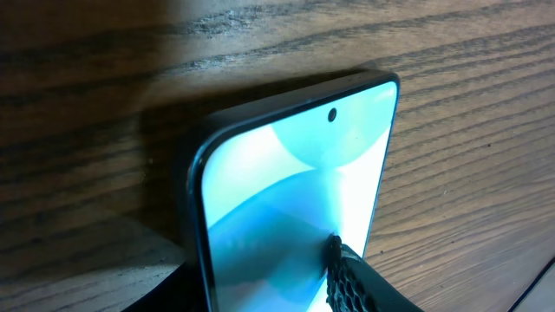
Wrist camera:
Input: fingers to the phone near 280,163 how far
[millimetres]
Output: 39 mm.
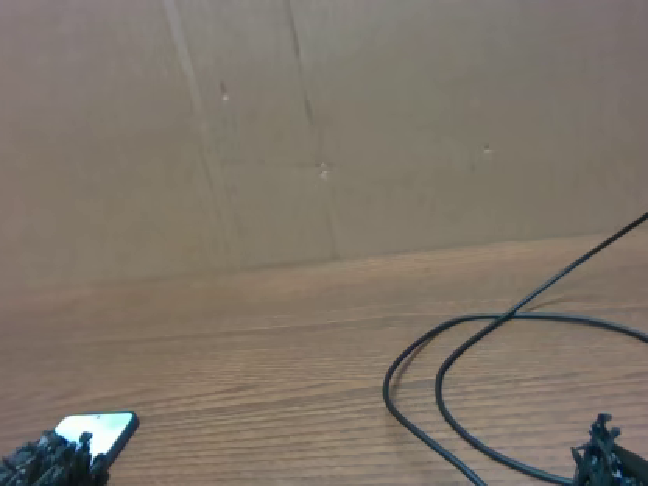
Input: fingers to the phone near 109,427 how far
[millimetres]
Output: 388 mm.
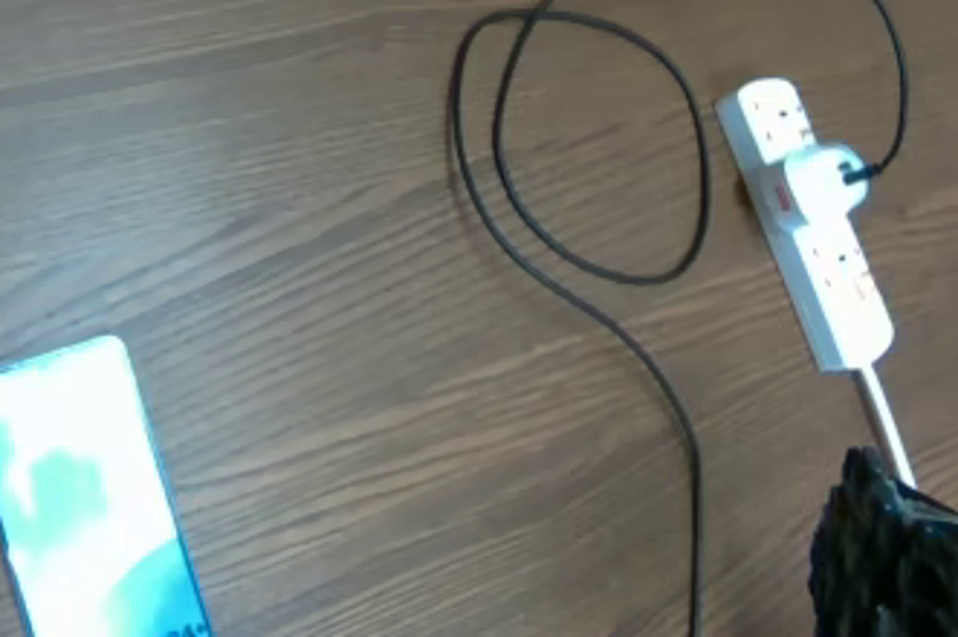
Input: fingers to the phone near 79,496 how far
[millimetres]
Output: 387 mm.
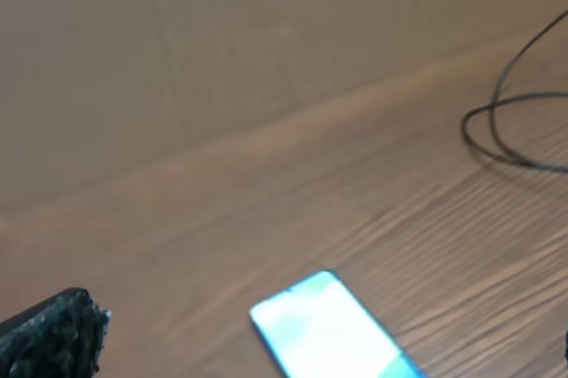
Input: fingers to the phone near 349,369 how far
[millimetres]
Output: 279 mm.
